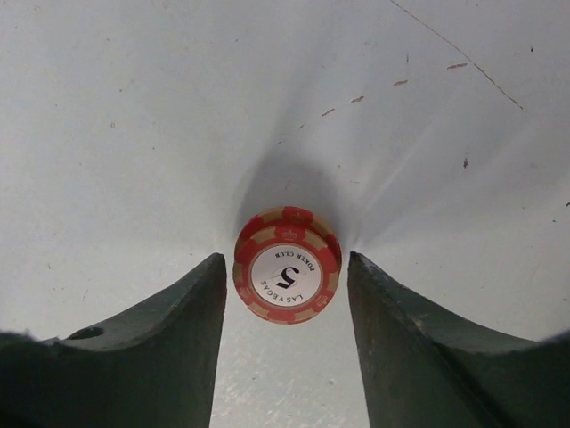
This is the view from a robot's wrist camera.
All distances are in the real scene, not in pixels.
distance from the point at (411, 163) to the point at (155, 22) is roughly 0.10 m
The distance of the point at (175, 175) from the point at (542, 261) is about 0.15 m.
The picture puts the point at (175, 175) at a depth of 0.15 m.
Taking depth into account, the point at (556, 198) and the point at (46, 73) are 0.19 m apart.
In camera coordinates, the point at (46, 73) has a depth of 0.14 m.
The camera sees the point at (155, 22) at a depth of 0.13 m.
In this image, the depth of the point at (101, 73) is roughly 0.14 m.
